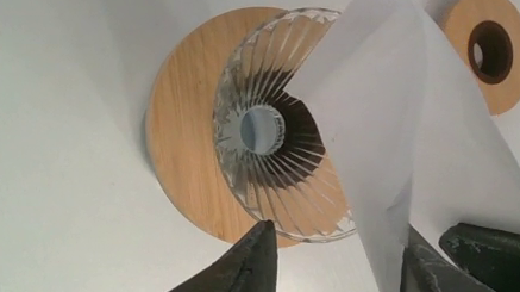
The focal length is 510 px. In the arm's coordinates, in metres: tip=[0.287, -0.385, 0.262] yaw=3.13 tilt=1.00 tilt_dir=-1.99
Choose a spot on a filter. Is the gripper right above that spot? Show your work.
Filter: at (403, 120)
Spot straight below the gripper: (214, 208)
Offset right in the picture ≈ 0.014 m
Offset up in the picture ≈ 0.031 m
Picture right, in the arm's axes = (cos(yaw), sin(yaw)) = (cos(3.13), sin(3.13)) = (-1.000, 0.012)
Picture up, in the arm's axes = (-sin(yaw), cos(yaw)) = (-0.012, -1.000)
Move = offset right × picture right + offset up × picture up = 0.014 × (-1.000, 0.012) + 0.031 × (-0.012, -1.000) = (-0.014, -0.031) m
Target = tip + move = (0.287, -0.385) + (-0.014, -0.031) = (0.273, -0.416) m
Distance to move = √((-0.014)² + (-0.031)²) = 0.034 m
Lined up (within 0.02 m)? 0.034 ≥ 0.02, so no
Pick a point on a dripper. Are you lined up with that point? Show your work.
Dripper: at (273, 126)
Spot straight below the gripper: (214, 208)
Offset right in the picture ≈ 0.036 m
Offset up in the picture ≈ 0.040 m
Picture right, in the arm's axes = (cos(yaw), sin(yaw)) = (cos(3.13), sin(3.13)) = (-1.000, 0.012)
Picture up, in the arm's axes = (-sin(yaw), cos(yaw)) = (-0.012, -1.000)
Move = offset right × picture right + offset up × picture up = 0.036 × (-1.000, 0.012) + 0.040 × (-0.012, -1.000) = (-0.036, -0.040) m
Target = tip + move = (0.287, -0.385) + (-0.036, -0.040) = (0.251, -0.425) m
Distance to move = √((-0.036)² + (-0.040)²) = 0.054 m
Lined up (within 0.02 m)? 0.054 ≥ 0.02, so no
